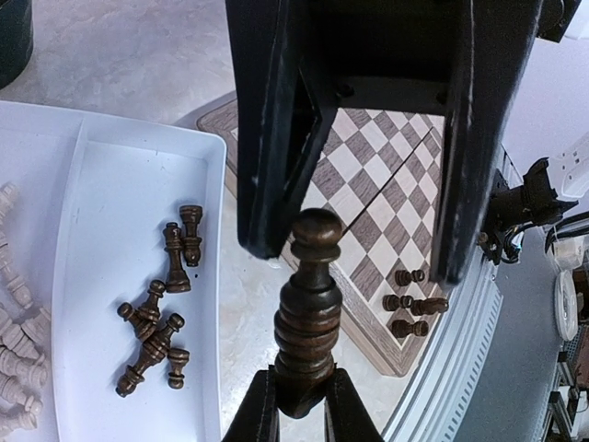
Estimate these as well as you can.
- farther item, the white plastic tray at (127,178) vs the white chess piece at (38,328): The white plastic tray.
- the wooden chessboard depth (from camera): 12 inches.
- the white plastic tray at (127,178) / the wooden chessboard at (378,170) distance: 9 inches.
